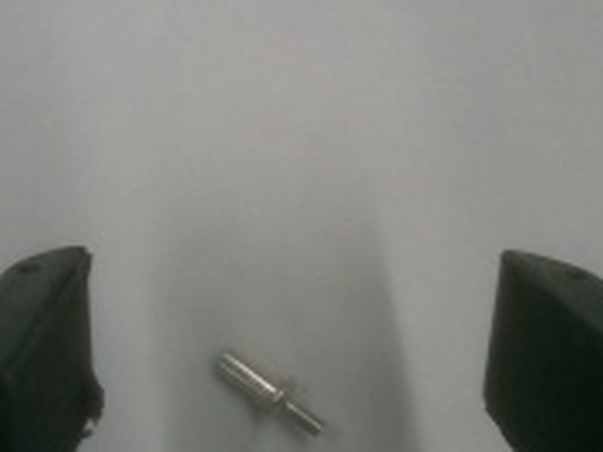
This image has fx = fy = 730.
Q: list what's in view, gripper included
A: small metal pin-like part, two dark gripper fingers, pale surface
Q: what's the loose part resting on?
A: a plain white-grey surface
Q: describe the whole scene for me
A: A small silvery stepped metal part, thicker at one end and thinner at the other, lies on a plain pale surface. Two dark gripper fingers come in from the left and right edges, open and not holding anything. The image is a bit blurry and there's a soft shadow in the middle.
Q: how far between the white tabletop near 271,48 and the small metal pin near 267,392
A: 2.5in
